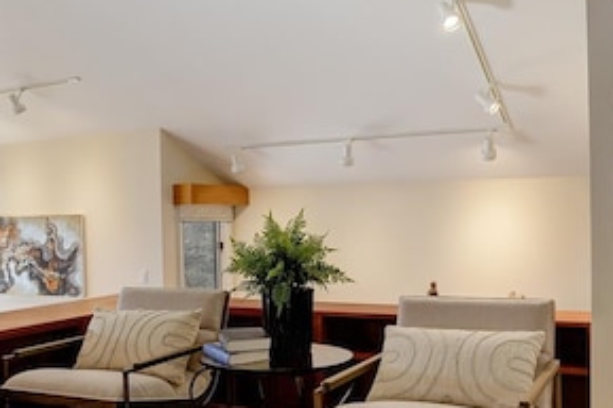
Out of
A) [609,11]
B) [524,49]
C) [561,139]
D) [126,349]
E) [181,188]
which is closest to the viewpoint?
[609,11]

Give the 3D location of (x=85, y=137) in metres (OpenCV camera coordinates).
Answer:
(-1.98, -0.60, 6.45)

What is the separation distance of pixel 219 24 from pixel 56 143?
2.90 m

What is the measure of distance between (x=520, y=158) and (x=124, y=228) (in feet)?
11.5

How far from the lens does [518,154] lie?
5.38 m

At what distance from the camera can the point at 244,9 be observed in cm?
428

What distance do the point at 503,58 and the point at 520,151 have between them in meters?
1.30

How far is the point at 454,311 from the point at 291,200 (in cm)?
417

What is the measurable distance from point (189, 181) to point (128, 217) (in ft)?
2.05

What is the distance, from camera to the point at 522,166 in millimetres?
5568

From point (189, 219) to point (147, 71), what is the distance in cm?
162

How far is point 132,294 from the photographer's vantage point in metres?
3.68

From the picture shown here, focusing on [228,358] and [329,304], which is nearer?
[228,358]

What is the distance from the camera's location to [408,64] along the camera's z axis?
14.8 feet

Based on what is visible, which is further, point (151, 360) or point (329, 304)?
point (329, 304)

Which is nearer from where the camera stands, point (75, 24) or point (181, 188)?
point (75, 24)

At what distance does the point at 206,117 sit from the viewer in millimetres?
5712

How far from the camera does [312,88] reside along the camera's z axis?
5.00 meters

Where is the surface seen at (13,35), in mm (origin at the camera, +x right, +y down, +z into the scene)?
(-2037, -1183, 5048)

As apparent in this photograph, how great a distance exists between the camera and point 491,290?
19.7 feet

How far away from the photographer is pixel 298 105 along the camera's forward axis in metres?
5.26

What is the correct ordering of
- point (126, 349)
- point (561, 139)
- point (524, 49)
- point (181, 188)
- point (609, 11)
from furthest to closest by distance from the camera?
point (181, 188)
point (561, 139)
point (524, 49)
point (126, 349)
point (609, 11)

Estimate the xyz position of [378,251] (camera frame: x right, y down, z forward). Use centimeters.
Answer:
(70, 46, 645)
